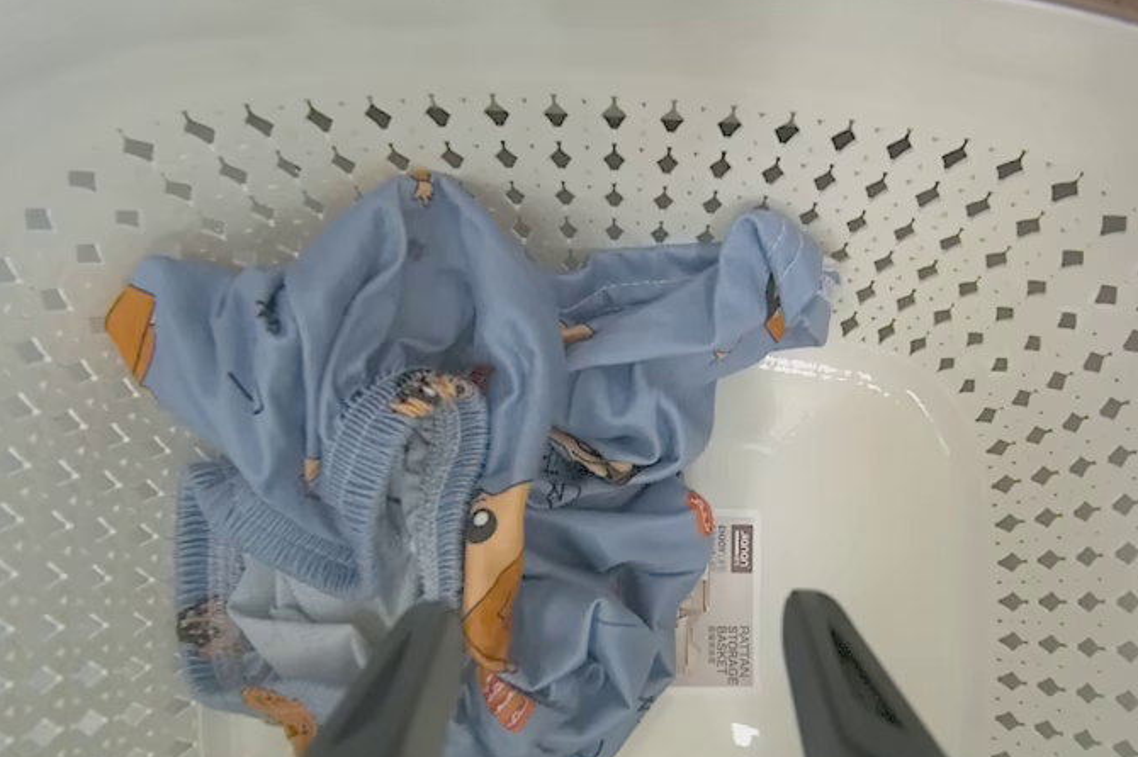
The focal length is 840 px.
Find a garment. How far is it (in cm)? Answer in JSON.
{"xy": [449, 401], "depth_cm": 17.9}
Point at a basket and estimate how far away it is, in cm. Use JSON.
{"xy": [101, 73], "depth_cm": 13.6}
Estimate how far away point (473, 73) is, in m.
0.15
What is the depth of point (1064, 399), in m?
0.21
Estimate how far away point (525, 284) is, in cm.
18.3
